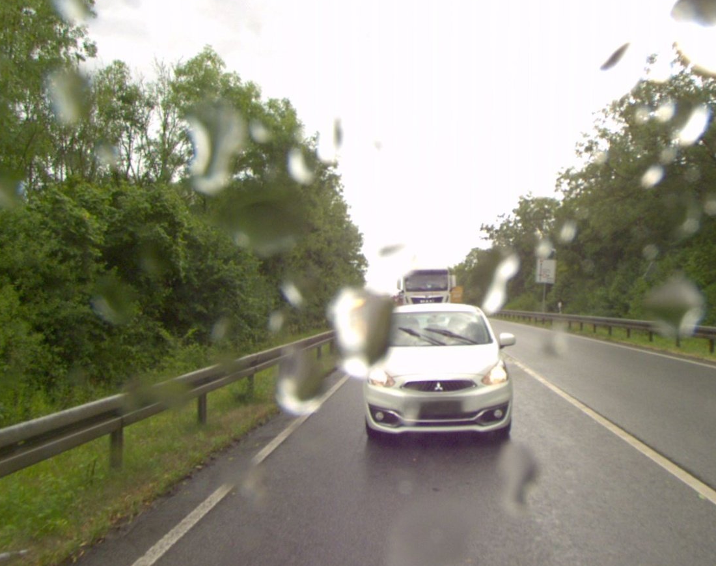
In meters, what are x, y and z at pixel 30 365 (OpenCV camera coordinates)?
(-5.33, 1.38, 10.46)

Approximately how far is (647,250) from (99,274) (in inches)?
1100

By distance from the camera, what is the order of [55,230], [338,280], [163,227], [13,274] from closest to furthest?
[13,274], [55,230], [163,227], [338,280]

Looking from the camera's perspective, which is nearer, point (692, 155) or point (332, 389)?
point (332, 389)

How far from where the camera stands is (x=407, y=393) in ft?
19.4

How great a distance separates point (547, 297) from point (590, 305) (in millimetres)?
19685

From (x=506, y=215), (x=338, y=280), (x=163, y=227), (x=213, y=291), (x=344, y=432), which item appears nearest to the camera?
(x=344, y=432)

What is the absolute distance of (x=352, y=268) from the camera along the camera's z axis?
2250 inches

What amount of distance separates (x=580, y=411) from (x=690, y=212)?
19.8 meters

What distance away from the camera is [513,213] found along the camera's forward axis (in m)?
61.1

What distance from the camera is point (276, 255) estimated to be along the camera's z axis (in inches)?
1159

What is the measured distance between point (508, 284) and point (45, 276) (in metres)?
58.2

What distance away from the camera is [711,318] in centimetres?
1770

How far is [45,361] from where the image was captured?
10426 mm

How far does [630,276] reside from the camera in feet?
91.6

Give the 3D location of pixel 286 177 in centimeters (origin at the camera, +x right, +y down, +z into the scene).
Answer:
(-263, -414, 2409)

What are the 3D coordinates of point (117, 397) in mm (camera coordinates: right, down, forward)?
(-4648, 2290, 12242)

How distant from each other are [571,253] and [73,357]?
1346 inches

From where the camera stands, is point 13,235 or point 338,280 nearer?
point 13,235

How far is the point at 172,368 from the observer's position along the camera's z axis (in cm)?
1395

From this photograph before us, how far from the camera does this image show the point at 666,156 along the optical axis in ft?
75.3

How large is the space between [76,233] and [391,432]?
26.2ft

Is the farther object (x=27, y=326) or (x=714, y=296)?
(x=714, y=296)
